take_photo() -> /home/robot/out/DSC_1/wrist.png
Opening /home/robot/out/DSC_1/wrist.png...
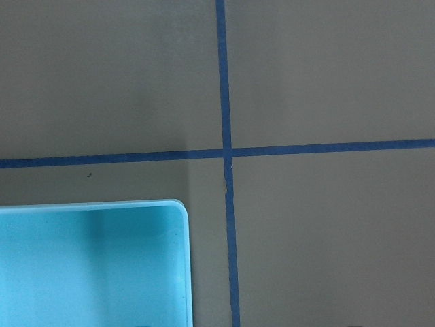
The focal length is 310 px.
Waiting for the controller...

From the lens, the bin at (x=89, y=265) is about 14.1 inches away.
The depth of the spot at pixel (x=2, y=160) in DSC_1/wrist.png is 14.1 inches.
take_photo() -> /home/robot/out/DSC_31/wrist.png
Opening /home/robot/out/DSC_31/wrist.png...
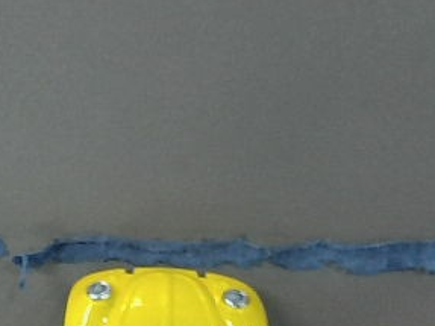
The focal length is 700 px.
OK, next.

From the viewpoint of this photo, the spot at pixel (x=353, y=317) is 7.2 inches away.
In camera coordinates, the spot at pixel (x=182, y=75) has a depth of 7.2 inches.
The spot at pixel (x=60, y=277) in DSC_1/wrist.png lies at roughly 14.1 inches from the camera.
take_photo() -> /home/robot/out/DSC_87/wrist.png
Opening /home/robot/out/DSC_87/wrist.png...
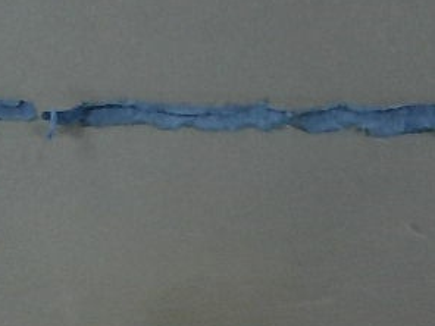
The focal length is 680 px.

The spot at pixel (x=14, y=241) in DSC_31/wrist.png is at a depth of 7.0 inches.
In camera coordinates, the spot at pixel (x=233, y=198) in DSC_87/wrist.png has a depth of 7.1 inches.
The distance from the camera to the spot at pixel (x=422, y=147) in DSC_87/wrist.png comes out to 7.2 inches.
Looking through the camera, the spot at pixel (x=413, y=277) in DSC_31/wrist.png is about 7.3 inches away.
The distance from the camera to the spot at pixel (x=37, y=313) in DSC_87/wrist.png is 6.9 inches.
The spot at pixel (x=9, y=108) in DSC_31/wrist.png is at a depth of 7.0 inches.
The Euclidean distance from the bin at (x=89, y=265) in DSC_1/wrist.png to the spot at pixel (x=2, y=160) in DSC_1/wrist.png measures 6.1 inches.
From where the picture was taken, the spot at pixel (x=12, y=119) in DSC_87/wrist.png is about 7.1 inches away.
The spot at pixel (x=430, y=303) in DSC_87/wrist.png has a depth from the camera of 7.0 inches.
